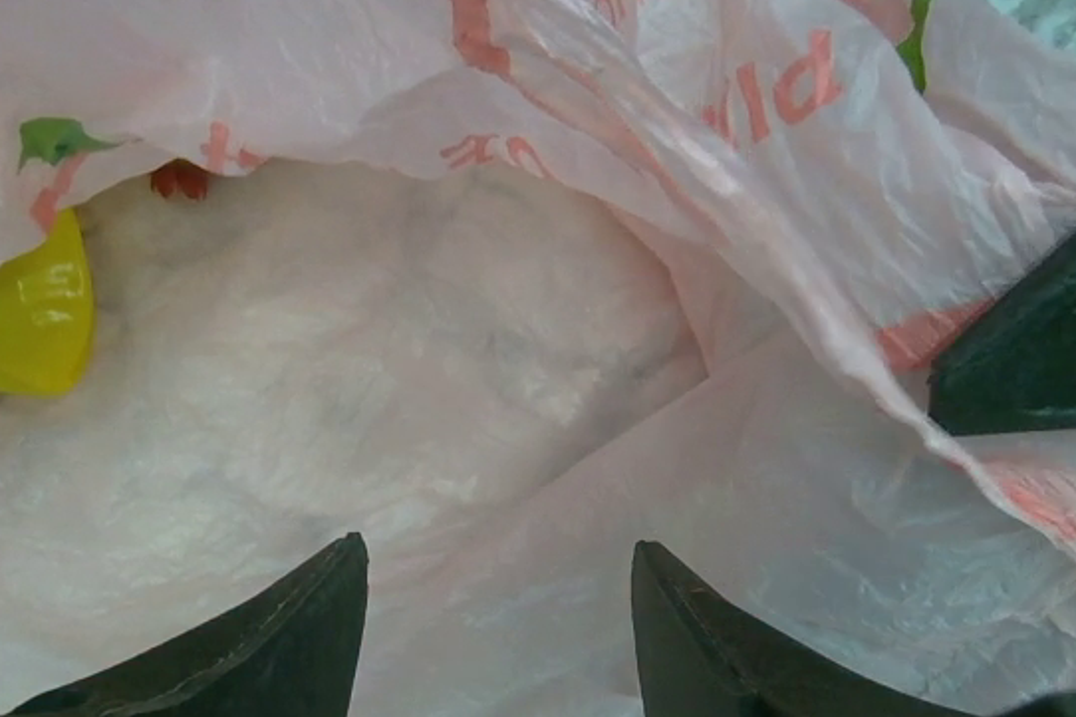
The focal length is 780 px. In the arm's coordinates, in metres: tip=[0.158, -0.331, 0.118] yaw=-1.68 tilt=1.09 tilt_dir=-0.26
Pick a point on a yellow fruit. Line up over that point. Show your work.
Yellow fruit: at (8, 320)
Where the gripper would land: (423, 582)
Offset right in the picture ≈ -0.113 m
Offset up in the picture ≈ 0.064 m
Picture right, in the arm's axes = (cos(yaw), sin(yaw)) = (cos(-1.68), sin(-1.68)) = (-0.109, -0.994)
Picture up, in the arm's axes = (-sin(yaw), cos(yaw)) = (0.994, -0.109)
Move = offset right · picture right + offset up · picture up = -0.113 · (-0.109, -0.994) + 0.064 · (0.994, -0.109) = (0.076, 0.105) m
Goal = tip + move = (0.158, -0.331) + (0.076, 0.105) = (0.234, -0.226) m
Length of the move = √(0.076² + 0.105²) = 0.130 m
Lined up before moving (within 0.02 m)? 0.130 ≥ 0.02, so no
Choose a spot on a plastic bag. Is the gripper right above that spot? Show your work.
Plastic bag: at (487, 354)
Where the gripper would land: (423, 582)
Offset right in the picture ≈ 0.019 m
Offset up in the picture ≈ 0.076 m
Picture right, in the arm's axes = (cos(yaw), sin(yaw)) = (cos(-1.68), sin(-1.68)) = (-0.109, -0.994)
Picture up, in the arm's axes = (-sin(yaw), cos(yaw)) = (0.994, -0.109)
Move = offset right · picture right + offset up · picture up = 0.019 · (-0.109, -0.994) + 0.076 · (0.994, -0.109) = (0.073, -0.027) m
Goal = tip + move = (0.158, -0.331) + (0.073, -0.027) = (0.231, -0.358) m
Length of the move = √(0.073² + (-0.027)²) = 0.078 m
Lined up (within 0.02 m)? 0.078 ≥ 0.02, so no
